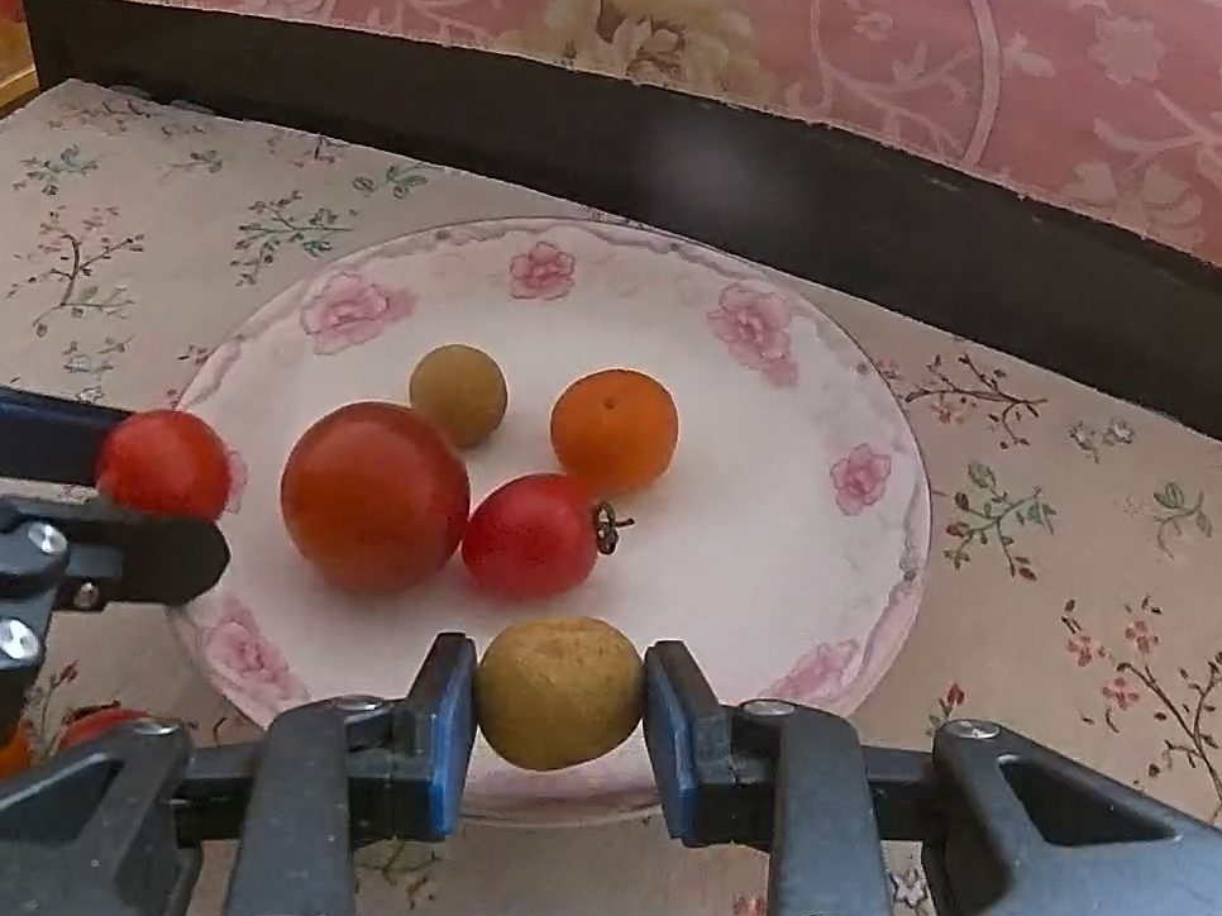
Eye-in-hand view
Q1. Tearing strips off a print of this image starting at its top, which of the orange tomato at (612, 428) or the yellow-brown round fruit at (557, 685) is torn away first?
A1. the orange tomato

Q2. A vertical line sweeps across the photo from right to left. Which does it reach last, the red tomato at (373, 491) or the yellow-brown round fruit at (557, 685)?
A2. the red tomato

Q3. If some code reports x(the yellow-brown round fruit at (557, 685)) < x(the red tomato at (373, 491)) for this photo, which way across the image, left or right, does its x-axis run?
A3. left

